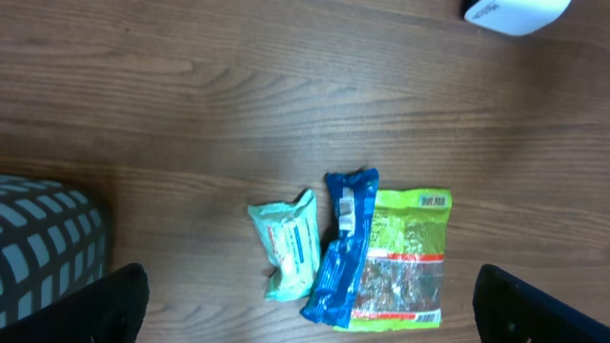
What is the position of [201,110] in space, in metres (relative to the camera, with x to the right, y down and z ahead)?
(-0.117, -0.070, 0.346)

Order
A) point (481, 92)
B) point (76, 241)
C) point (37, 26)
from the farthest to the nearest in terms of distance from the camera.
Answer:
point (481, 92) → point (37, 26) → point (76, 241)

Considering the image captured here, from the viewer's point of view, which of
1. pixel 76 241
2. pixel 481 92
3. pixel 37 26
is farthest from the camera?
pixel 481 92

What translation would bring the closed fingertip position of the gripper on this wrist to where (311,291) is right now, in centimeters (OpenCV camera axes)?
(0.7, 10.7, 27.2)

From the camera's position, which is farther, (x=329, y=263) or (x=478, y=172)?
(x=478, y=172)

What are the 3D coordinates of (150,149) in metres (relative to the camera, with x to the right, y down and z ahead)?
(-0.174, -0.026, 0.343)

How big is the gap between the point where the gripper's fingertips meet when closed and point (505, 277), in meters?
0.055

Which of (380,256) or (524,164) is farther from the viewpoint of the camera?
(524,164)

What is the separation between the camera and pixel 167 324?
1.226ft

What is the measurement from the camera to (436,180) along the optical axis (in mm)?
396

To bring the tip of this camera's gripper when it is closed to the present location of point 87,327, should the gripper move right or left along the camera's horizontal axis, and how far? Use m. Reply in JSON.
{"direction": "left", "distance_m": 0.052}

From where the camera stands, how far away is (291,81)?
1.164 feet

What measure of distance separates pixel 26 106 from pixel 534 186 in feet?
2.025

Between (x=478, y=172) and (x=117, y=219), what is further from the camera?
(x=478, y=172)

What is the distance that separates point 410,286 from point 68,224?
359 millimetres

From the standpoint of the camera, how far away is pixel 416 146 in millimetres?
386

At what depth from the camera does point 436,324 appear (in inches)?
15.62

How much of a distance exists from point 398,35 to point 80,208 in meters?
0.378

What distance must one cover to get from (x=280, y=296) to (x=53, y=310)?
1.027 ft

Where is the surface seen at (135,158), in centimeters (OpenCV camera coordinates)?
(-19.0, -1.6, 34.3)

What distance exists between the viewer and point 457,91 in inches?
15.12

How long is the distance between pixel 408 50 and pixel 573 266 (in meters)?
0.395

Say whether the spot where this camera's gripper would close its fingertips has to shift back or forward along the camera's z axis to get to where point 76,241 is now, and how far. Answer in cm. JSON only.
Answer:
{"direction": "forward", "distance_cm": 15.2}

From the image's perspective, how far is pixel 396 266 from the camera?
1.243 ft

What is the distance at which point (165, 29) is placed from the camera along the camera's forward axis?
329 mm

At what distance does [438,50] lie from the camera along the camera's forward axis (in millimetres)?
374

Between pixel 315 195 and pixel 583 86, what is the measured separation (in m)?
0.388
